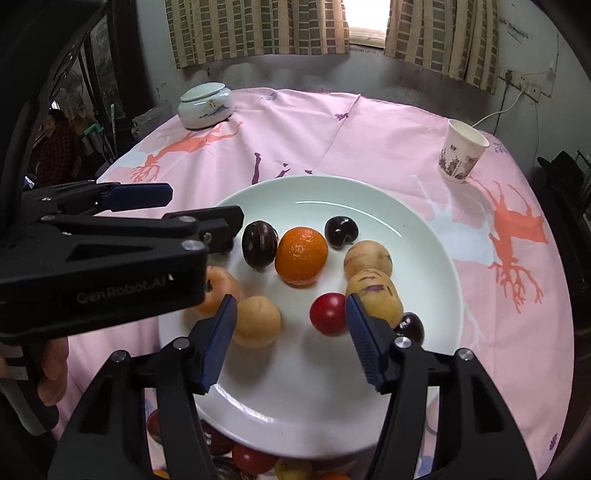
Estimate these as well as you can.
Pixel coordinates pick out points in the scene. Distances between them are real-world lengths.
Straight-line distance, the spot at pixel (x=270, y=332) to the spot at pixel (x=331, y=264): 8.9 cm.
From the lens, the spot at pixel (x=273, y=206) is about 23.9 cm away.
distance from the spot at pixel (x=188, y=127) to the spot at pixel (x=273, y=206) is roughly 37.3 cm
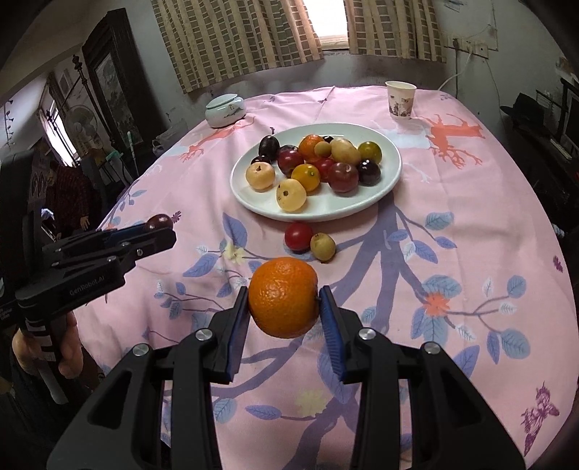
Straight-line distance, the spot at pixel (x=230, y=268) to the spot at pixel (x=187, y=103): 159.7 cm.
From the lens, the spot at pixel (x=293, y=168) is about 31.1 cm away.
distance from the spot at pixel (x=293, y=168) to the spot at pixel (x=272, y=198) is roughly 5.4 cm
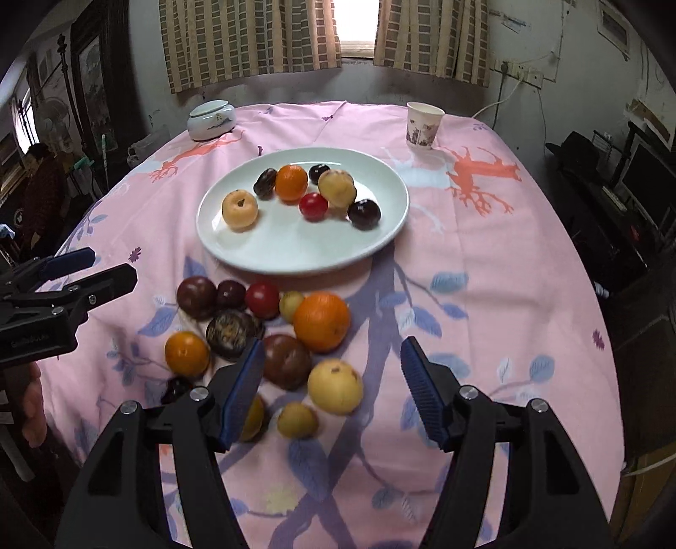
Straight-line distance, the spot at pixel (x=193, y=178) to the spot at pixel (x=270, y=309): 34.7 cm.
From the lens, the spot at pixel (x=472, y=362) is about 18.5 cm away.
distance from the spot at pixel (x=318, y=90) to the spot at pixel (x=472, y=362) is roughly 124.3 cm
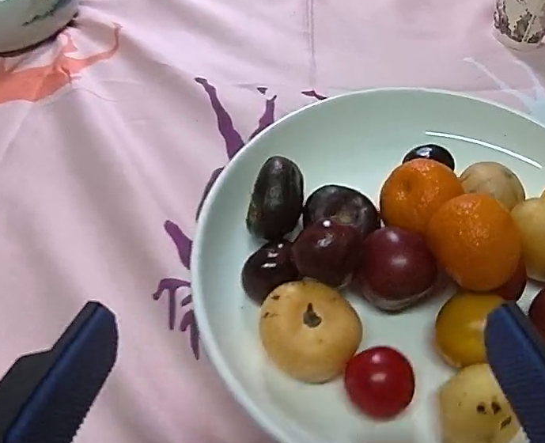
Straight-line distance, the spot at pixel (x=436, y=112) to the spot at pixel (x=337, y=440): 21.8 cm.
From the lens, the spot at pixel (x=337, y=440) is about 19.3 cm away.
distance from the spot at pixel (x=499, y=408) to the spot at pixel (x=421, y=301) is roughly 8.2 cm
